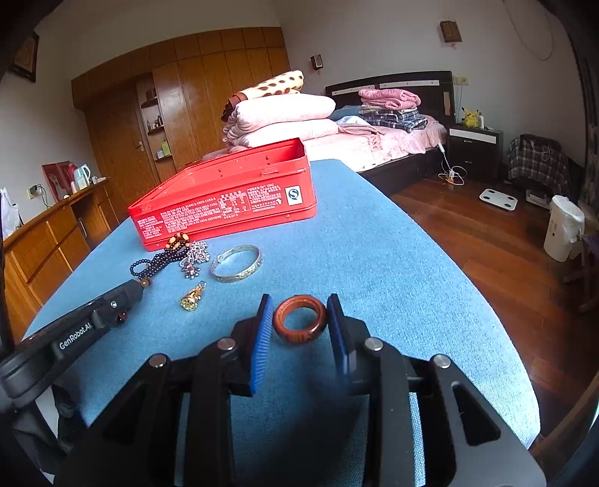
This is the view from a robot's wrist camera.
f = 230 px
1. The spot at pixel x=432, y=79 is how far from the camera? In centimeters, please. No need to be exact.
158 centimeters
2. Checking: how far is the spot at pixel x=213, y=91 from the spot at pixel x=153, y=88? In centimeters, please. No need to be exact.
100 centimeters
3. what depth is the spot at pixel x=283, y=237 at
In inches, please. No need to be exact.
9 inches
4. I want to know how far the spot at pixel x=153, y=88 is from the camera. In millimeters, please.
2315 millimeters
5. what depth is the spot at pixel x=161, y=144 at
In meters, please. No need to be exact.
2.81 meters
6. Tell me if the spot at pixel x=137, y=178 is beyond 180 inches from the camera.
no
